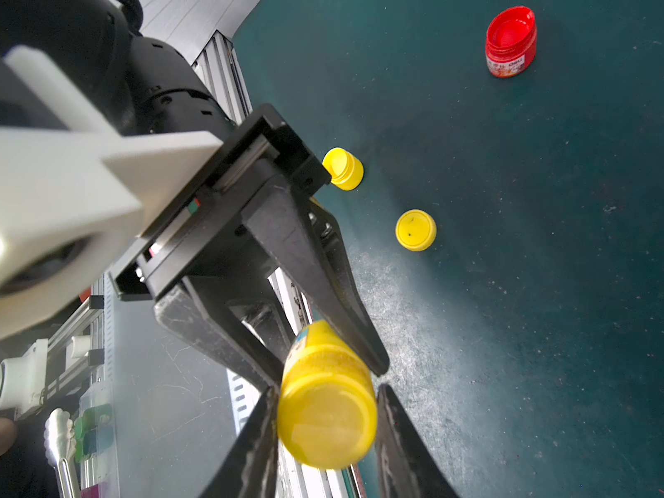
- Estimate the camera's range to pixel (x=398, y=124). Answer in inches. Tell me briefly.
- From the lens, pixel (x=398, y=124) is about 11.2 in away.
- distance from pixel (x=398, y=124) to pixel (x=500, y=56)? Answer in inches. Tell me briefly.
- distance from pixel (x=398, y=124) to pixel (x=500, y=56) is roughly 3.7 in
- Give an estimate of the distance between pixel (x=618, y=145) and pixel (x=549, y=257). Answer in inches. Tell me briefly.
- The direct distance between pixel (x=618, y=145) and pixel (x=549, y=257) works out to 3.2 in.
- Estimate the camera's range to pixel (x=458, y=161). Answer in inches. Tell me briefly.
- The distance from the camera to pixel (x=458, y=161) is 9.8 in.
